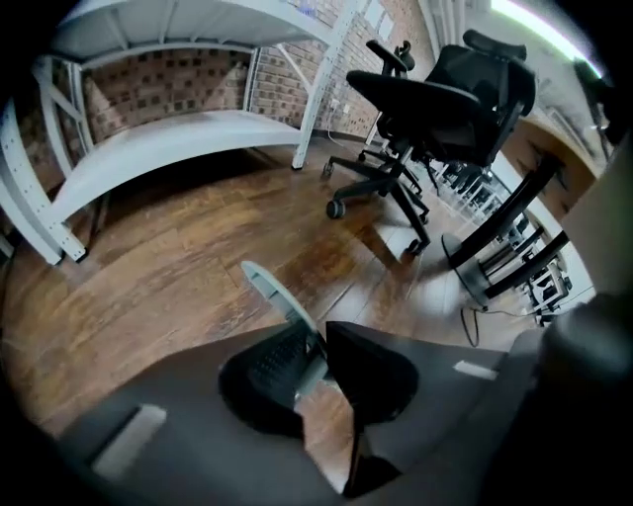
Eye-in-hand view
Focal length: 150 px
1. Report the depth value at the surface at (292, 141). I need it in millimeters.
549 mm.
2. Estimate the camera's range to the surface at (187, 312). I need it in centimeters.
I'd estimate 23 cm.
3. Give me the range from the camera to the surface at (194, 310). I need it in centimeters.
Its depth is about 24 cm.
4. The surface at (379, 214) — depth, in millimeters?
The surface at (379, 214) sits about 672 mm away.
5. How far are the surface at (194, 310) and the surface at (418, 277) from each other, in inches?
I'd say 27 in.
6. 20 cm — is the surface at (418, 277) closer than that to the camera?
no
